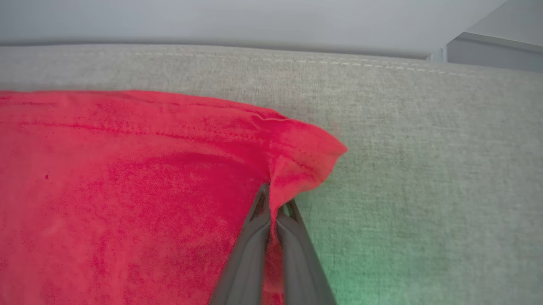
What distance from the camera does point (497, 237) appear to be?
0.406 feet
